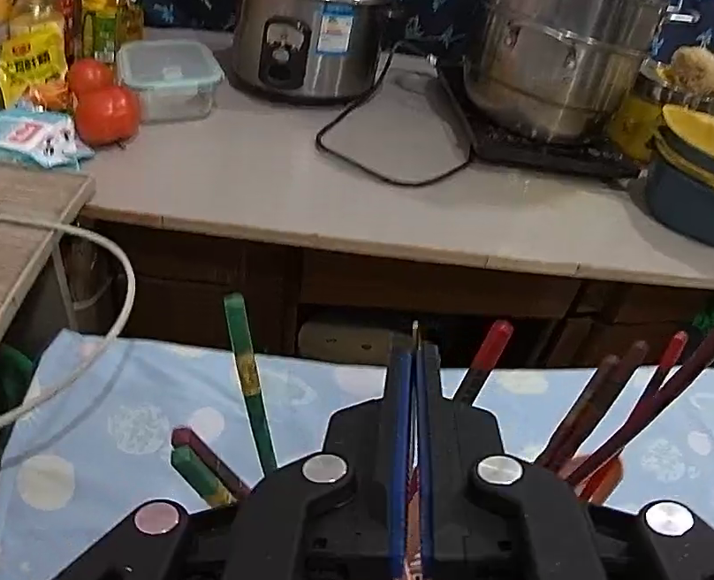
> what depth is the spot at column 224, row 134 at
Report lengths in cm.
70.1
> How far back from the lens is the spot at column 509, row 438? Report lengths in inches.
17.2
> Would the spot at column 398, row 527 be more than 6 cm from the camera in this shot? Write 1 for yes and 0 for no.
1
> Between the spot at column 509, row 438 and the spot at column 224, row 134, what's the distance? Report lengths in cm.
52.5
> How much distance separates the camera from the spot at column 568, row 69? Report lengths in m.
0.653
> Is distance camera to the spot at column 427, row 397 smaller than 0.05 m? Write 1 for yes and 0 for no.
0
